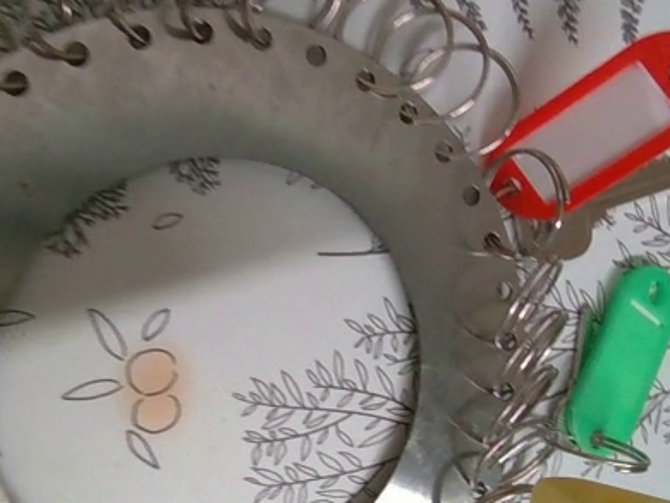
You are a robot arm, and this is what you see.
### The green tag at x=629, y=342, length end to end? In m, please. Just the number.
0.048

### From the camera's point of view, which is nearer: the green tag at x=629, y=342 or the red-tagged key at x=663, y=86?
red-tagged key

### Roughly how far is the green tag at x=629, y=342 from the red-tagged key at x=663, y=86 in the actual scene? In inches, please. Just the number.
2.4

